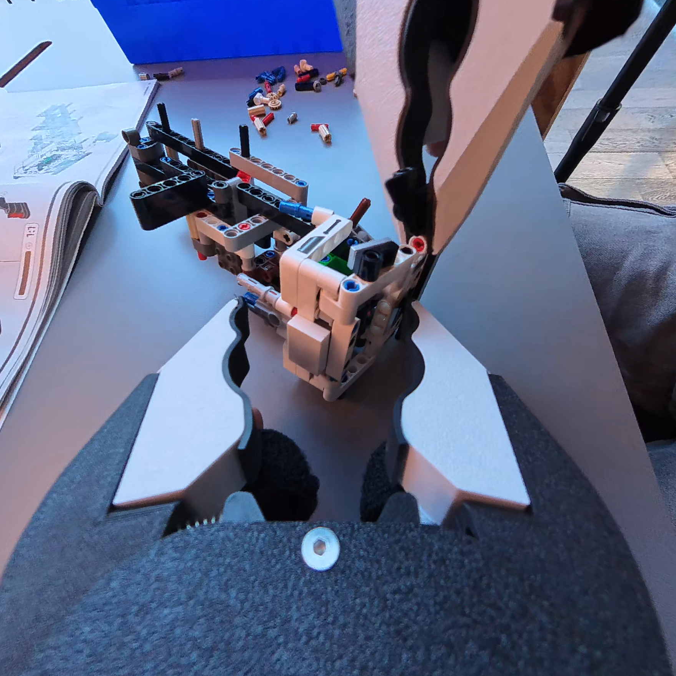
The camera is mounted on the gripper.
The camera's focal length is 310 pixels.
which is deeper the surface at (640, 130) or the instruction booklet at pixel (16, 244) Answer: The surface at (640, 130).
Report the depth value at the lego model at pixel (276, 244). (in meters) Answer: 0.157 meters.
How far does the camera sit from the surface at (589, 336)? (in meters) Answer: 0.179 meters.
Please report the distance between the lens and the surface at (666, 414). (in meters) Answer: 0.403 meters.
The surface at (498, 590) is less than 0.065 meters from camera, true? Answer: Yes.
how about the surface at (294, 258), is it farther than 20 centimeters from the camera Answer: No.
